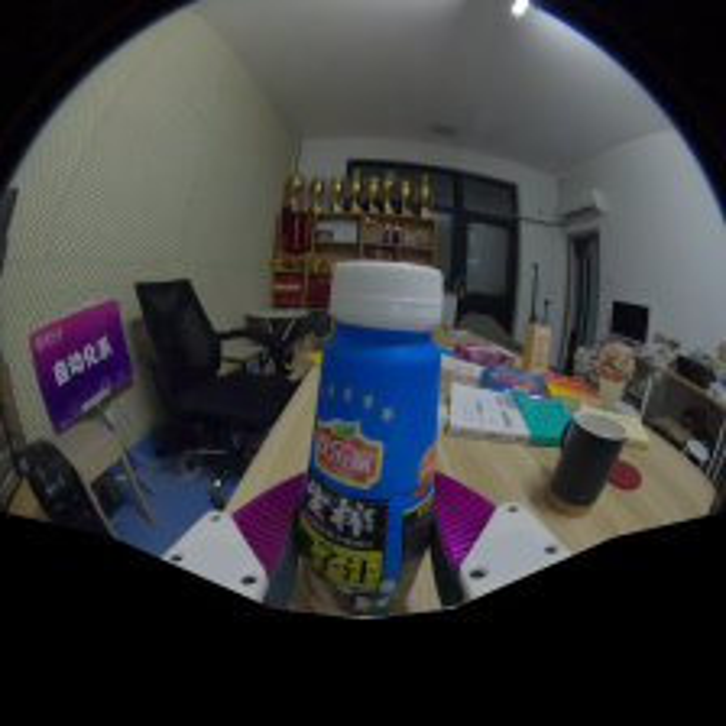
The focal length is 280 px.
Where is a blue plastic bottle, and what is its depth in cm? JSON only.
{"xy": [367, 513], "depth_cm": 8.1}
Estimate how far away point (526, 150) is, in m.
2.331
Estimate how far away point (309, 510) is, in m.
0.092
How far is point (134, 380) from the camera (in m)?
1.142
